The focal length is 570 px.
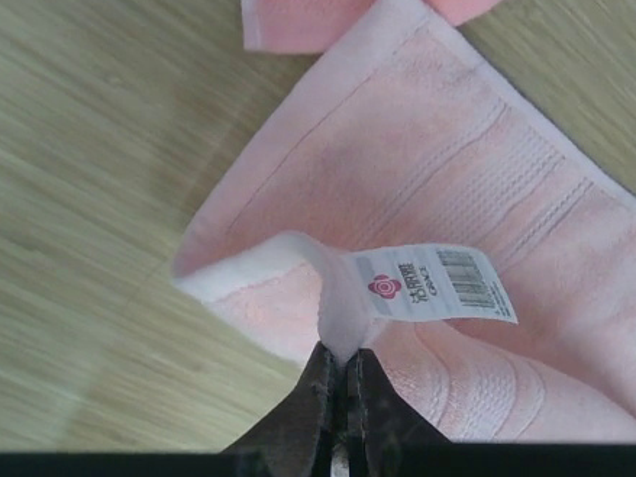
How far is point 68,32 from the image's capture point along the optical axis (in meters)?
0.23

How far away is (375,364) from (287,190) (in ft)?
0.49

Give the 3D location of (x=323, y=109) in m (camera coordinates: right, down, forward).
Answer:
(0.003, -0.054, 0.244)

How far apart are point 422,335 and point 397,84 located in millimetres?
106

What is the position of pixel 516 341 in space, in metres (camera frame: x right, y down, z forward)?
(0.110, 0.057, 0.305)

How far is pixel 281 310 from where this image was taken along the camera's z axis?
0.27 meters

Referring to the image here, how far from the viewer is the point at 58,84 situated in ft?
0.78

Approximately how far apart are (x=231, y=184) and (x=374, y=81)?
0.08 metres

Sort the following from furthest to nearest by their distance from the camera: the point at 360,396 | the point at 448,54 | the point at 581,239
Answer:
the point at 581,239
the point at 448,54
the point at 360,396

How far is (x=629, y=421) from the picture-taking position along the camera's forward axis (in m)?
0.32

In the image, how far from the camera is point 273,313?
10.68 inches

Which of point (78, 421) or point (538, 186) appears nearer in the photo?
point (538, 186)

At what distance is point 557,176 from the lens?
264mm

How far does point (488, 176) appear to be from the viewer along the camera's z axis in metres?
0.26

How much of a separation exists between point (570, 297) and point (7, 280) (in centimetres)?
28.2

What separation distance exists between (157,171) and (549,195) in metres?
0.18

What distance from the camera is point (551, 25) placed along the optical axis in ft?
0.77

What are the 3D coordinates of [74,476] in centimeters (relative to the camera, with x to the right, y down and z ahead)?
(-1.4, 1.4, 3.3)

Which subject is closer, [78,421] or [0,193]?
[0,193]

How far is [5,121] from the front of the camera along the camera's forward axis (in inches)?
9.54

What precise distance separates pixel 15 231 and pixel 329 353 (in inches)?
7.65

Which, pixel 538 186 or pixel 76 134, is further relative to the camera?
pixel 538 186

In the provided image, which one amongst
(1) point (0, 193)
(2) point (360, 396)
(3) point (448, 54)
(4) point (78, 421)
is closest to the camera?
(2) point (360, 396)
